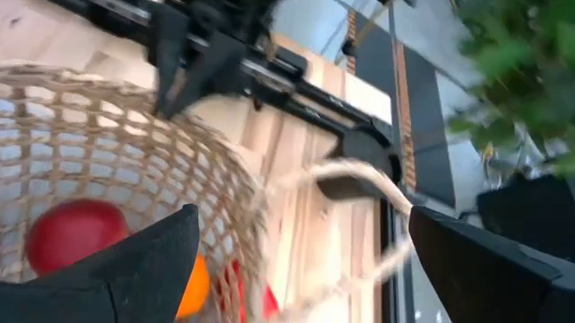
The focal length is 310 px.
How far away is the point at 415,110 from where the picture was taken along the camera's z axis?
239.6 centimetres

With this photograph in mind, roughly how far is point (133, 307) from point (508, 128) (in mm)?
338

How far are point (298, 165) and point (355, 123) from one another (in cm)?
18.2

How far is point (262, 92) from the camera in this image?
0.295m

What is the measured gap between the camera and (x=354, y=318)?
0.458 m

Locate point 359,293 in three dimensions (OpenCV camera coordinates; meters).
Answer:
(0.115, 0.211, 0.481)

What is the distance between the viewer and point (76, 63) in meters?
0.394

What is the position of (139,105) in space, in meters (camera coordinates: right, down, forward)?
(-0.120, -0.046, 0.242)

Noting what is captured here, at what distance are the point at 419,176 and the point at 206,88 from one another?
2.091 m

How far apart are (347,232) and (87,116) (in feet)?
1.350

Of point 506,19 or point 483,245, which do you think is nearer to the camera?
point 483,245

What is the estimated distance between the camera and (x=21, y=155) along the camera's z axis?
276 millimetres

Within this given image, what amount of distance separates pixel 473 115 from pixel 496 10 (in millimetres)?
103

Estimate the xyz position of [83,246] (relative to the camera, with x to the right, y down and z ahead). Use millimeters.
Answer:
(-182, 76, 261)

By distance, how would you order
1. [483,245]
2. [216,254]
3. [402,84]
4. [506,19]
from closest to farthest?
[483,245]
[506,19]
[216,254]
[402,84]

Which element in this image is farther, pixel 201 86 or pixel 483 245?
pixel 201 86

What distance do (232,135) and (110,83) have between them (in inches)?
10.03

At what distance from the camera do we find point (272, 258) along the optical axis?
0.430 metres

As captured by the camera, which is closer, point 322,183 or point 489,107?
point 489,107

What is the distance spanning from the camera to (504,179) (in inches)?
101.30

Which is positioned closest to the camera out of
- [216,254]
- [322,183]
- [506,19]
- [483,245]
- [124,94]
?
[483,245]

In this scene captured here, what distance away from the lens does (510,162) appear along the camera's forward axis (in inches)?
106.13

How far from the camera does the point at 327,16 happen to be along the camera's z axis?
88.78 inches
